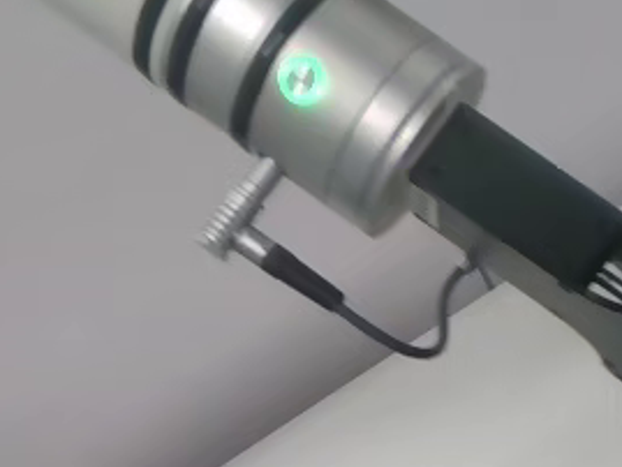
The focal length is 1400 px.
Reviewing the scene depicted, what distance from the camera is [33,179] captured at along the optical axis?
31.19 inches

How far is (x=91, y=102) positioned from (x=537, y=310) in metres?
0.273

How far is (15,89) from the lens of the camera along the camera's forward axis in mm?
782

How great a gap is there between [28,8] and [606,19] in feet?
1.131

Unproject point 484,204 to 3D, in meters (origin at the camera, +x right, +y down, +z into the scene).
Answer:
(0.054, -0.009, 0.438)

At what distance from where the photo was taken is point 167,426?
837 millimetres

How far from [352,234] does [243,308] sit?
7.9 centimetres

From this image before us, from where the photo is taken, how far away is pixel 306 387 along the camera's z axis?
856 mm

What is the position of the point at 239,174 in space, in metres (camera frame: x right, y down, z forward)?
(-0.041, -0.034, 0.824)

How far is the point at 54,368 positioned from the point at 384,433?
202 millimetres

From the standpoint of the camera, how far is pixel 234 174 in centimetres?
82.2

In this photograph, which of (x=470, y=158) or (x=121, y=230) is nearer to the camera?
(x=470, y=158)

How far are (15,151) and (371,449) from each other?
0.254m

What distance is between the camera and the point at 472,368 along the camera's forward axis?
2.486 feet

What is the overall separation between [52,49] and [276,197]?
148 millimetres

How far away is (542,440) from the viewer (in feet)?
2.091

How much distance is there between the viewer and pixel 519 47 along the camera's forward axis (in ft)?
2.815

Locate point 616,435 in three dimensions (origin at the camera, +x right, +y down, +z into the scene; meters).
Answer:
(0.134, 0.088, 0.603)

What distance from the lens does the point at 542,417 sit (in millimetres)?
657
